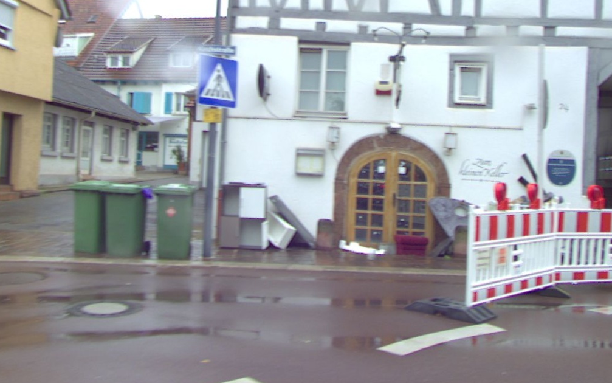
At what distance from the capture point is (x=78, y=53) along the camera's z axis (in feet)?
138

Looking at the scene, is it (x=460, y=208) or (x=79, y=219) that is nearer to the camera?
(x=79, y=219)

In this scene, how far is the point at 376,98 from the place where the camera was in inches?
438

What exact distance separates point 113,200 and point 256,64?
389cm

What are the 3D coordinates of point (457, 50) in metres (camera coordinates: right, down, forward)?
(2.73, -2.45, 11.04)

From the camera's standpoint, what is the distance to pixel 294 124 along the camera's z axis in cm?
1119

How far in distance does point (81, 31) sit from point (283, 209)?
38.0 metres

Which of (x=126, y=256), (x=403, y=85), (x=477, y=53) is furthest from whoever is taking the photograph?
(x=477, y=53)

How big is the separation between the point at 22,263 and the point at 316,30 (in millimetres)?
6442

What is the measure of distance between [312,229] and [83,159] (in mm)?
16048

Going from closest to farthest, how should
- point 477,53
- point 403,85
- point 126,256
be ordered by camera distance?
point 126,256 < point 403,85 < point 477,53

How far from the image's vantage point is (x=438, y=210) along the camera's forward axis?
433 inches

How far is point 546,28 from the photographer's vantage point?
11.0 m

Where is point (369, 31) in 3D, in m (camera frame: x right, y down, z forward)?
(1.17, -2.84, 11.14)

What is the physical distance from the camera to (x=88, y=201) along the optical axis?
29.7 ft

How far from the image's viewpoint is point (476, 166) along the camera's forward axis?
1106 centimetres

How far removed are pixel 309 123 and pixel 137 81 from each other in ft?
99.9

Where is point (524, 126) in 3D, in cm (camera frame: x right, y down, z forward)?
(384, -112, 1100)

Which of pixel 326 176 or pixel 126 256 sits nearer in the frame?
pixel 126 256

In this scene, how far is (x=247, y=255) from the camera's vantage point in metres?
10.5

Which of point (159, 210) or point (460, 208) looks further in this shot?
point (460, 208)

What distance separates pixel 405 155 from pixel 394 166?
0.27 m

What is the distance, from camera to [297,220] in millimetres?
11217
